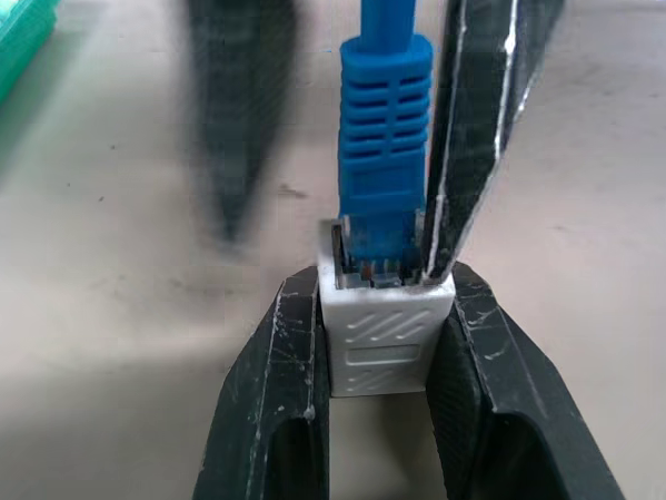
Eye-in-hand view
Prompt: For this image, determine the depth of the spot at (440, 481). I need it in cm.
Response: 8.0 cm.

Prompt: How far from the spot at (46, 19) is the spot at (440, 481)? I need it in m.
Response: Just about 0.206 m.

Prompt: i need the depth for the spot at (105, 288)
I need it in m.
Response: Roughly 0.104 m.

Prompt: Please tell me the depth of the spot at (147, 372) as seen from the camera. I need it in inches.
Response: The camera is 3.6 in from the spot at (147, 372).

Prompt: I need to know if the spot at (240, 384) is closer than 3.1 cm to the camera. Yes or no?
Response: no

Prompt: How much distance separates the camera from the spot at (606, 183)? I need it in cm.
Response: 12.0 cm.

